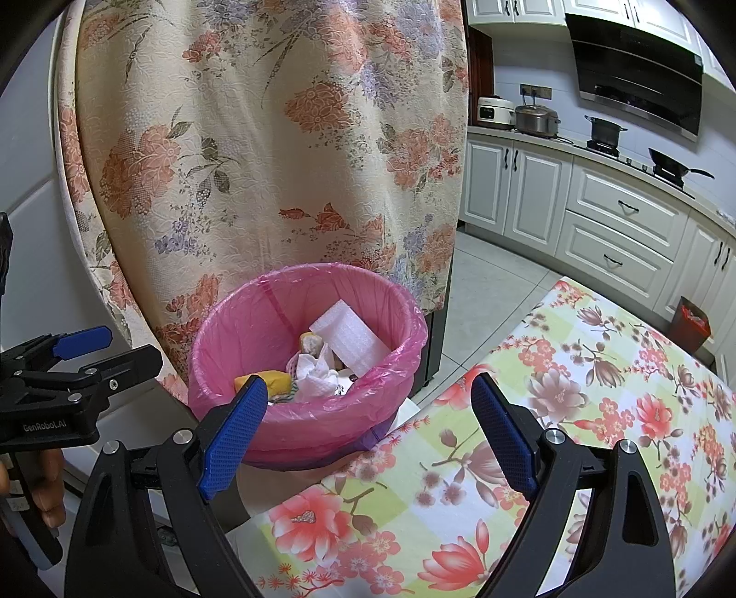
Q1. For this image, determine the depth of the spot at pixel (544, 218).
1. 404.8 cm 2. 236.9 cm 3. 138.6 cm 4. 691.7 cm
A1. 3.

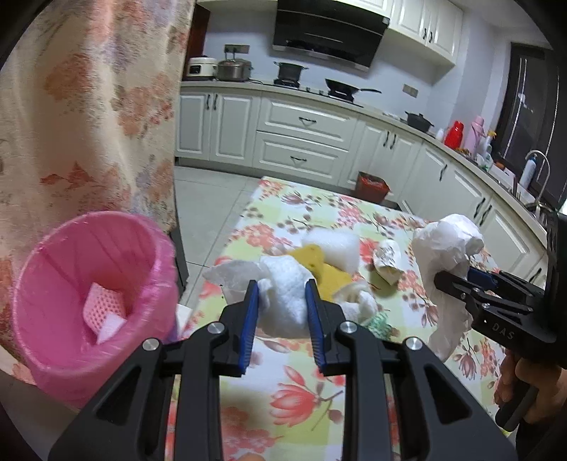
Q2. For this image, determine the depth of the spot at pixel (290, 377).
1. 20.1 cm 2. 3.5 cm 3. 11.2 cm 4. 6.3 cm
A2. 1.

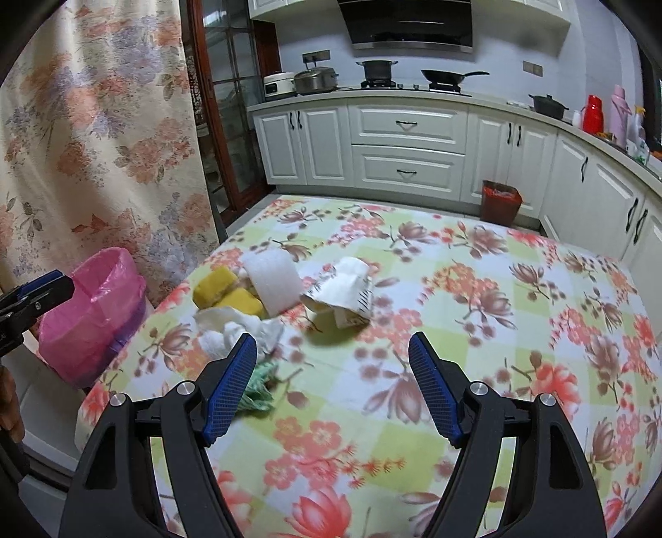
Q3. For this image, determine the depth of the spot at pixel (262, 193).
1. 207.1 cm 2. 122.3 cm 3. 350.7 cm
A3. 1.

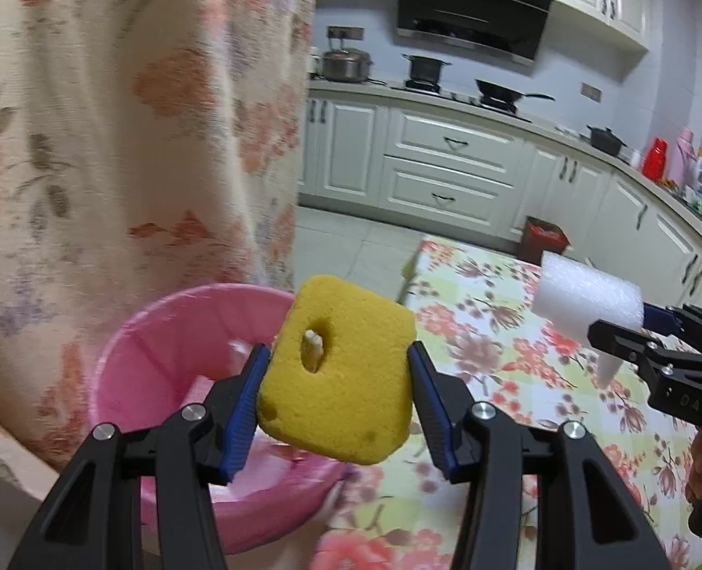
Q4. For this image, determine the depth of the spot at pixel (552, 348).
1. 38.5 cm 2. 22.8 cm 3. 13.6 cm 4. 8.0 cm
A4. 1.

